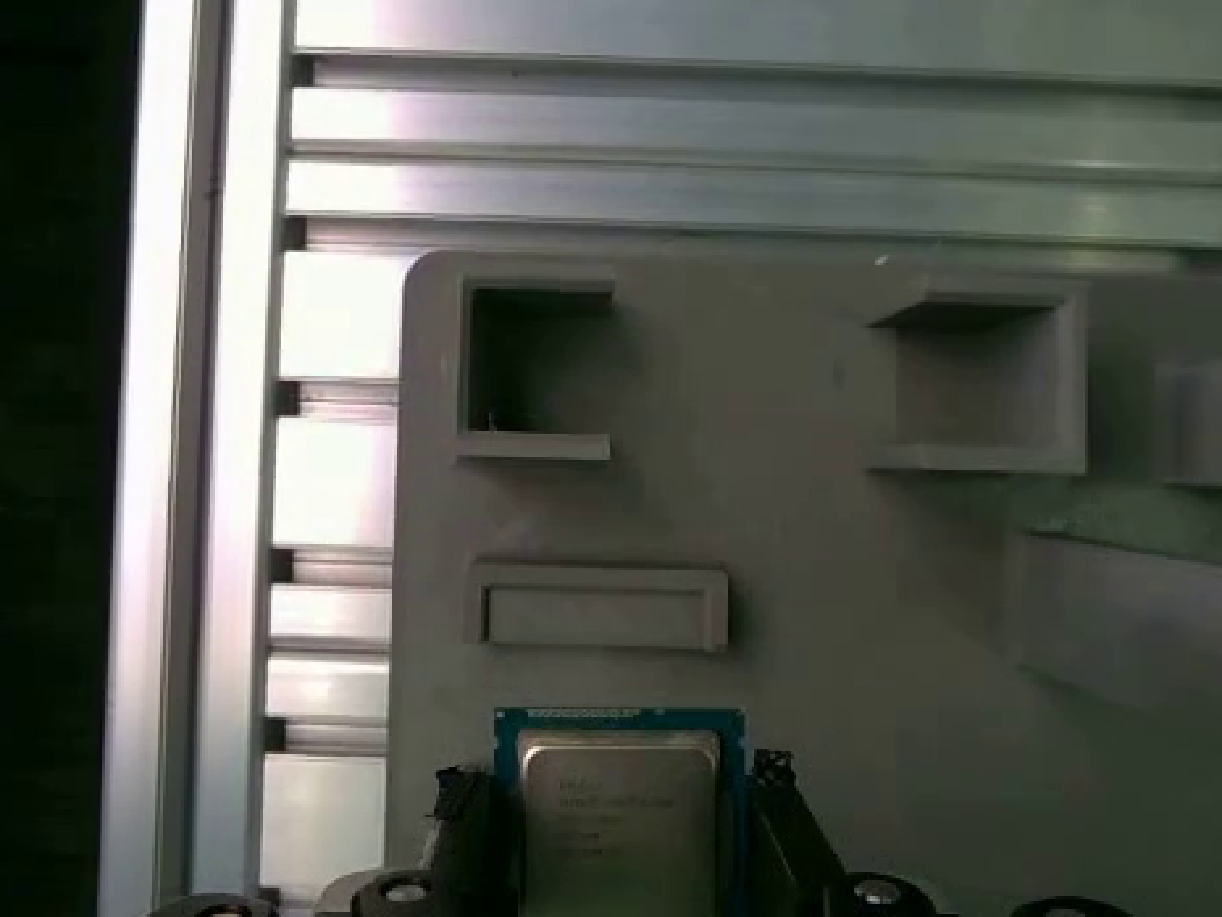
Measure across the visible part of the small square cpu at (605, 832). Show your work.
Physical size ≈ 2.9 cm
Edge pixels: (521, 832), (734, 832)
Size in the image = 734 - 521 = 213 px
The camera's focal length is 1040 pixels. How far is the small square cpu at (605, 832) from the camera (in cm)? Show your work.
Distance = focal length × physical size / size in the image = 1040 × 2.9 / 213 = 14.2 cm
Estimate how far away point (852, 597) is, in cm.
23.9
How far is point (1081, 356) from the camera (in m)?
0.203
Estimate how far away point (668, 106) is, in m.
0.252
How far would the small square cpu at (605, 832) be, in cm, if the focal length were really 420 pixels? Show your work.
Distance = focal length × physical size / size in the image = 420 × 2.9 / 213 = 5.7 cm
